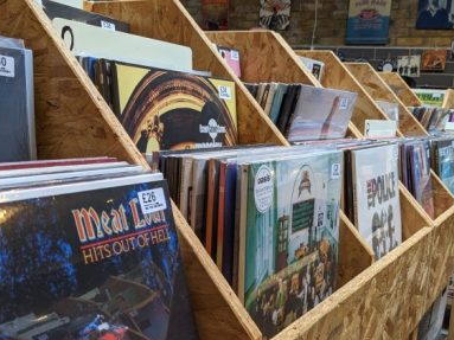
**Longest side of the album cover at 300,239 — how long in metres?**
0.32 m

